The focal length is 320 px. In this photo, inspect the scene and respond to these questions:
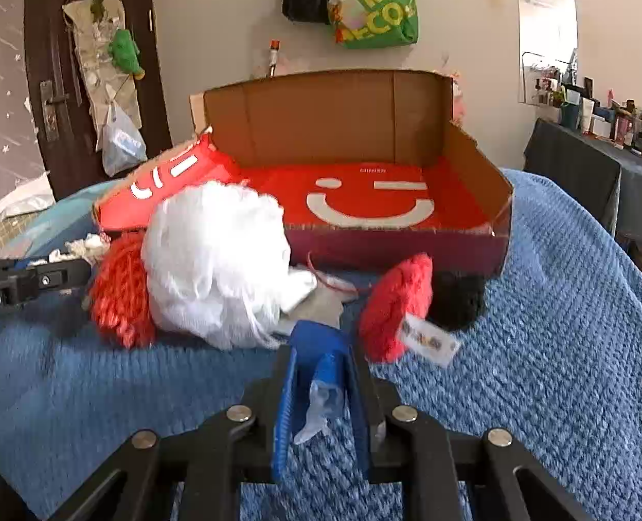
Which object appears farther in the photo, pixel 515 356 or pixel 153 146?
pixel 153 146

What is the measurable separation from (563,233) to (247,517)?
0.353m

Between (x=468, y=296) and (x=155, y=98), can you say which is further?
(x=155, y=98)

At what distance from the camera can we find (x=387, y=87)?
366mm

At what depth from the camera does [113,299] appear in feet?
0.514

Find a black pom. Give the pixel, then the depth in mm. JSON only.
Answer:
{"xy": [459, 298], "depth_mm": 163}

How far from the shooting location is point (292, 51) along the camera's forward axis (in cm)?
115.3

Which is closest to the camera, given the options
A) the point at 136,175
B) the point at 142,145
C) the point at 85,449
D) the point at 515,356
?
the point at 85,449

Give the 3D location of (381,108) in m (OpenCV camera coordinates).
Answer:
(0.081, -0.204, 0.383)

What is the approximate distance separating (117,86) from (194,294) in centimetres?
146.6

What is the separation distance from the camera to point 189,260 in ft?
0.459

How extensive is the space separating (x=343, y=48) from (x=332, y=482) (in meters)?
1.398

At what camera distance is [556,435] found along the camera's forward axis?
10.3 cm

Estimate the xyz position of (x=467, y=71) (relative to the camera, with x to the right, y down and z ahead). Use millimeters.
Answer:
(596, -781, 1022)

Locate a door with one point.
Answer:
(50, 20)

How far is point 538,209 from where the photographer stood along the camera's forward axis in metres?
0.303

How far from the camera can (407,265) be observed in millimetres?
173

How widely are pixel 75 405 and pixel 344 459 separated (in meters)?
0.162

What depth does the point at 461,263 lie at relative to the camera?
20.3 cm
